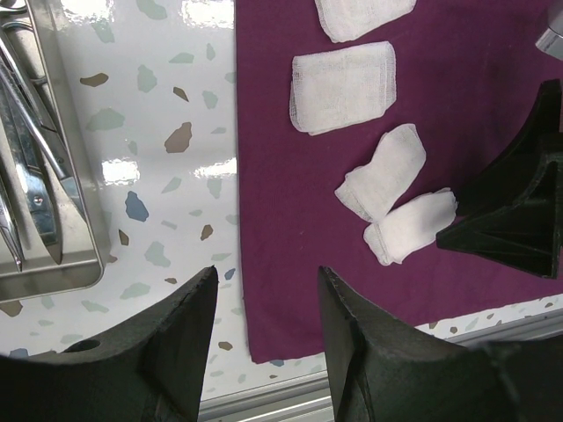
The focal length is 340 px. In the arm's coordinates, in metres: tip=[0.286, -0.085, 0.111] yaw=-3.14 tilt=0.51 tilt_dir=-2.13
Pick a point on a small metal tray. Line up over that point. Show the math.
Small metal tray: at (41, 272)
Where the gripper would land: (231, 192)
Gap right in the picture ≈ -0.123 m
Gap up in the picture ≈ -0.041 m
Picture right, in the arm's axes = (cos(yaw), sin(yaw)) = (cos(-3.14), sin(-3.14)) = (-1.000, -0.002)
Picture up, in the arm's axes = (-sin(yaw), cos(yaw)) = (0.002, -1.000)
Move = gap right · picture right + gap up · picture up = -0.123 · (-1.000, -0.002) + (-0.041) · (0.002, -1.000) = (0.123, 0.041) m
New position = tip + move = (0.286, -0.085) + (0.123, 0.041) = (0.409, -0.044) m
Distance to move = √(0.123² + 0.041²) = 0.130 m
Lined up to begin with (within 0.02 m)? 0.130 ≥ 0.02, so no
